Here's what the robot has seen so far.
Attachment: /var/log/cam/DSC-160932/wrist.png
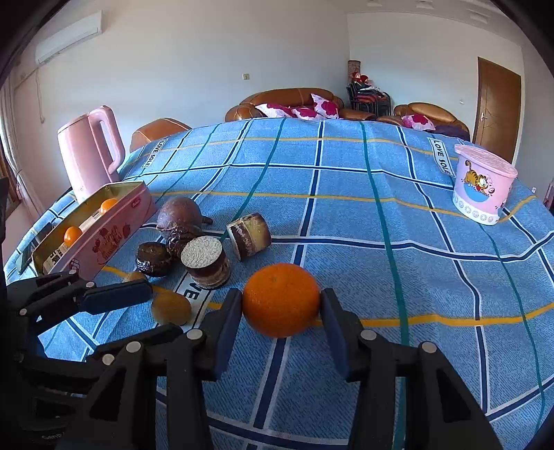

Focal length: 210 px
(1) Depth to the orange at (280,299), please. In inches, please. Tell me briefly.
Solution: Somewhere near 4.2 in.
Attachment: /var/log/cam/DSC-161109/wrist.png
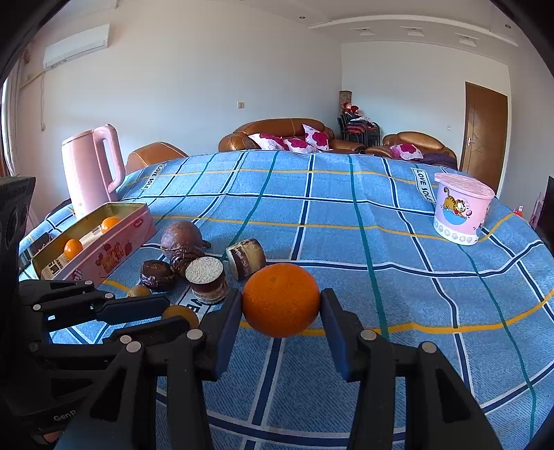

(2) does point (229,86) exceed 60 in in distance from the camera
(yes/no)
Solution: Yes
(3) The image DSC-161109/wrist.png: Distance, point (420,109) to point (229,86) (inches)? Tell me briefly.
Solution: About 125.9 in.
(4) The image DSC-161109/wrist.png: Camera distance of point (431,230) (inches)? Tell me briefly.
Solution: Close to 10.3 in.
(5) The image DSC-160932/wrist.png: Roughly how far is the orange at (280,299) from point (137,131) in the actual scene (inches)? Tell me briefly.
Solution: Looks like 59.1 in.
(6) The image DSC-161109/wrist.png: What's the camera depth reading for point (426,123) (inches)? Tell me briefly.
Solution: I'd estimate 105.4 in.
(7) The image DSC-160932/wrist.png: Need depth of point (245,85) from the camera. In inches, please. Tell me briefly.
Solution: Roughly 86.2 in.
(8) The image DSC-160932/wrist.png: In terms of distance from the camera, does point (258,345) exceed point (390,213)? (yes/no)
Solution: No
